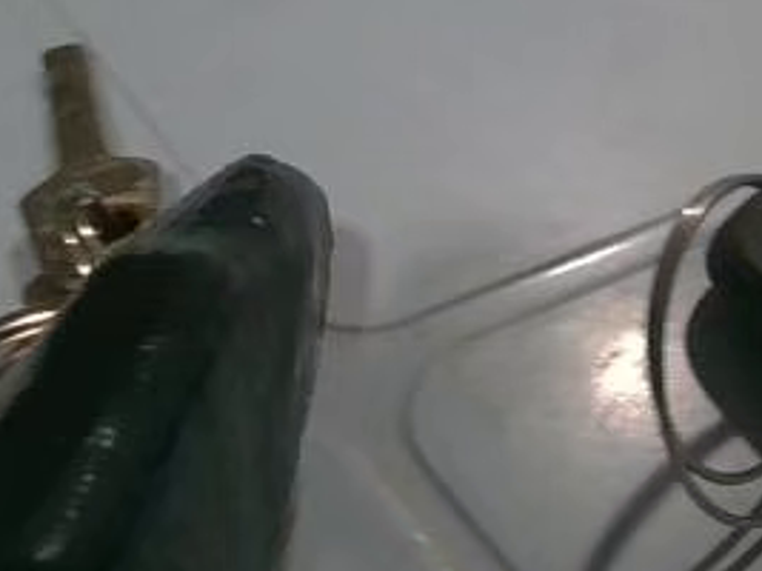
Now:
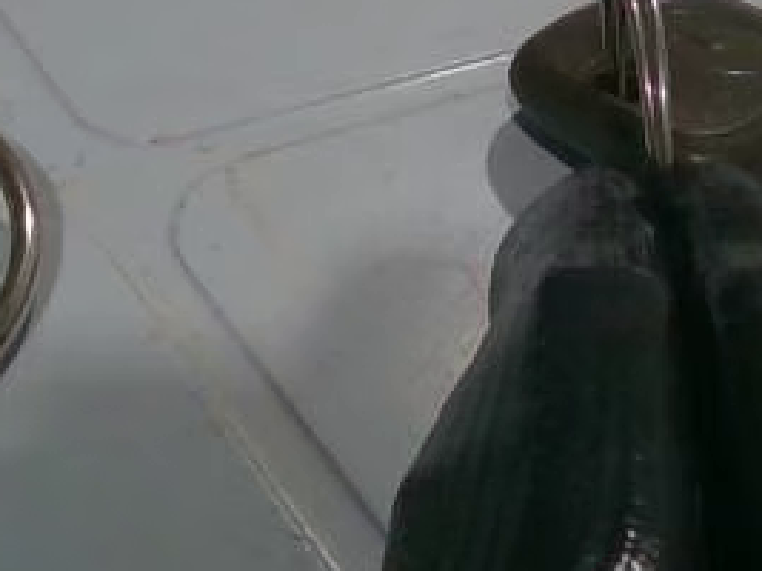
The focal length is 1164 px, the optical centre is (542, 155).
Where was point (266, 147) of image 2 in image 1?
[480, 330]
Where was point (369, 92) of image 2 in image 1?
[568, 263]
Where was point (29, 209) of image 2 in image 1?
hidden
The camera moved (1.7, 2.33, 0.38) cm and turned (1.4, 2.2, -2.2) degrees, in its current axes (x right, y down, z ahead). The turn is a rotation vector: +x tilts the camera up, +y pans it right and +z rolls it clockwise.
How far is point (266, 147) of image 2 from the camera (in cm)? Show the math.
Same point in image 1: (480, 330)
Lens distortion: small
With the camera's turn undone = (480, 330) rotated by (-1.4, -2.2, 2.2) degrees = (427, 356)
Disparity in y = 356 - 147 = 209 px
Pixels from centre = 356 - 155 = 201 px
Depth = (focal length * move down - pixels from centre * move ahead) / disparity = (1164 * 2.33 - 201 * 0.38) / 209 = (2712.12 - 76.38) / 209 = 2635.74 / 209 = 12.6 cm
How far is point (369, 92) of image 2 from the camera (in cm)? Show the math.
Same point in image 1: (568, 263)
Lens distortion: small
With the camera's turn undone = (568, 263) rotated by (-1.4, -2.2, 2.2) degrees = (519, 292)
Disparity in y = 292 - 92 = 200 px
Pixels from centre = 292 - 155 = 137 px
Depth = (focal length * move down - pixels from centre * move ahead) / disparity = (1164 * 2.33 - 137 * 0.38) / 200 = (2712.12 - 52.06) / 200 = 2660.06 / 200 = 13.3 cm
